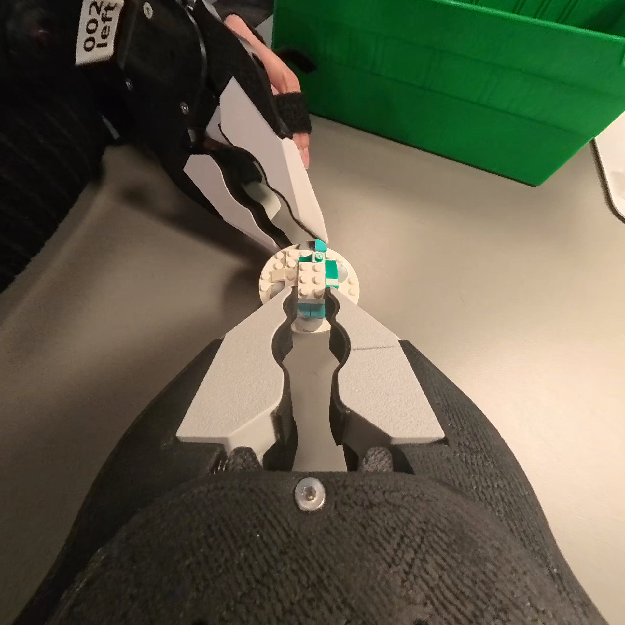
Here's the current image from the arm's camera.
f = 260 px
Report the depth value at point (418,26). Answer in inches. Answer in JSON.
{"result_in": 7.5}
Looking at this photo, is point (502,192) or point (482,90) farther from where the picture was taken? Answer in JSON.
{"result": "point (502,192)"}
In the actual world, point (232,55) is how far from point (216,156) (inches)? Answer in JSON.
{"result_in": 2.0}
